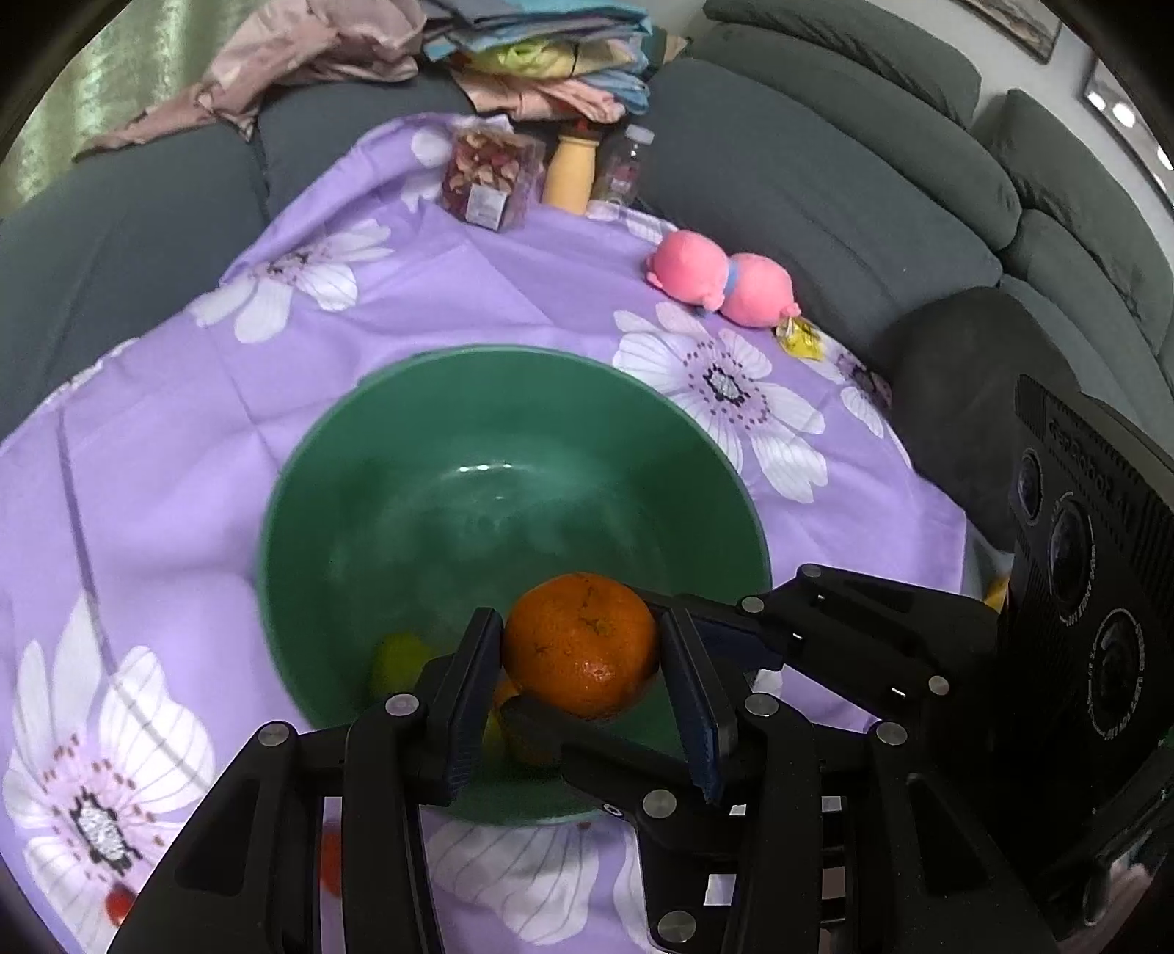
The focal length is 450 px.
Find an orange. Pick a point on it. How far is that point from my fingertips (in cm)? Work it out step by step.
Where the fingertips would meet: pixel (583, 622), depth ≈ 13.1 cm
Orange: pixel (580, 646), depth ≈ 10.2 cm
Ahead = object depth − fingertip depth = 10.2 − 13.1 = -2.9 cm
Right of the fingertips ≈ -0.1 cm
Down from the fingertips ≈ -0.1 cm
Straight-line distance = √(ahead² + right² + down²) = √((-2.9)² + (-0.1)² + (-0.1)²) = 2.9 cm
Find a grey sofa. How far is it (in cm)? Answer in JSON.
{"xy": [844, 184], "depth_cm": 43.9}
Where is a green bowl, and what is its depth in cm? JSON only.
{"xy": [316, 456], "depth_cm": 16.5}
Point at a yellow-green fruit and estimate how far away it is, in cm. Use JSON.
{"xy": [400, 657], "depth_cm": 16.8}
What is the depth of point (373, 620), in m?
0.192
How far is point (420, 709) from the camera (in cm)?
7.4
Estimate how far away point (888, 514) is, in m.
0.370
